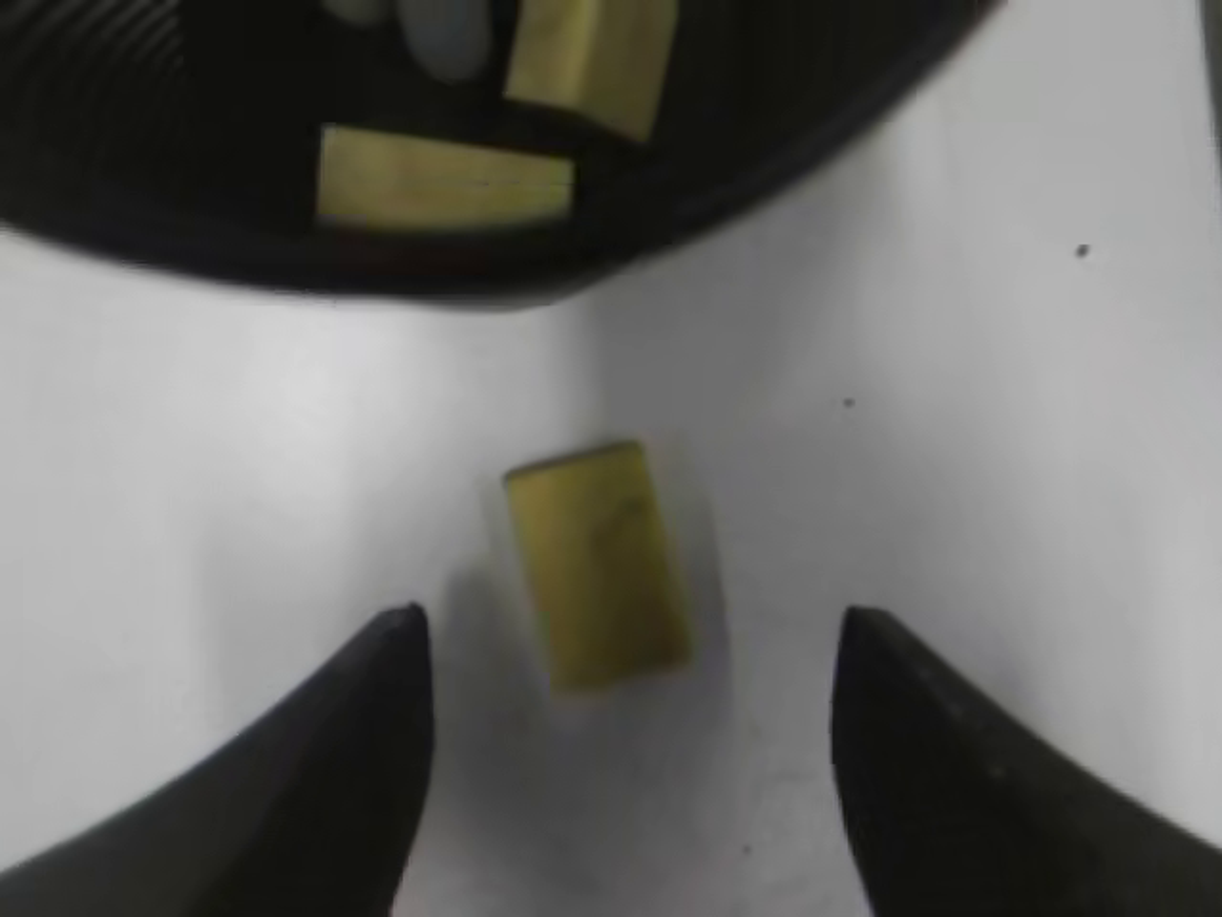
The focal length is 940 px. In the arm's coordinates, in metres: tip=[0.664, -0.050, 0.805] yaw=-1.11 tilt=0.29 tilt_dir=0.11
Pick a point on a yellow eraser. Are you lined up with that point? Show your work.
Yellow eraser: pixel (587, 520)
Spot straight below the gripper: (614, 620)
Gap right in the image ≈ -0.005 m
Gap up in the image ≈ 0.016 m
Image right, in the arm's axes = (cos(yaw), sin(yaw)) = (cos(-1.11), sin(-1.11)) = (0.445, -0.896)
Image up, in the arm's axes = (-sin(yaw), cos(yaw)) = (0.896, 0.445)
Move = gap right · image right + gap up · image up = -0.005 · (0.445, -0.896) + 0.016 · (0.896, 0.445) = (0.012, 0.012) m
Goal = tip + move = (0.664, -0.050) + (0.012, 0.012) = (0.676, -0.038) m
Distance to move = √(0.012² + 0.012²) = 0.017 m
Lined up (within 0.02 m)? 0.017 < 0.02, so yes
